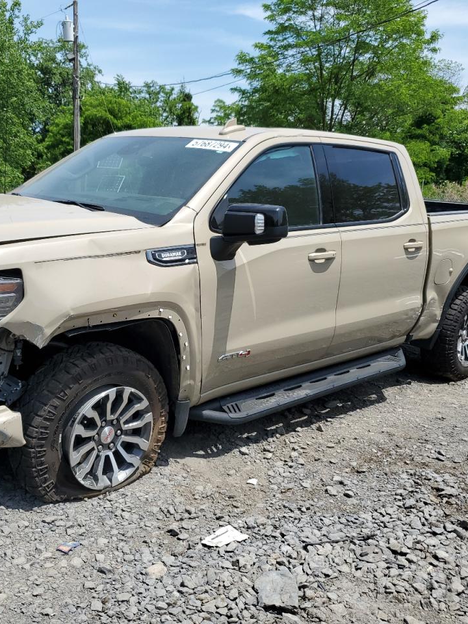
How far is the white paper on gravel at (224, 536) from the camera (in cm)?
327.9
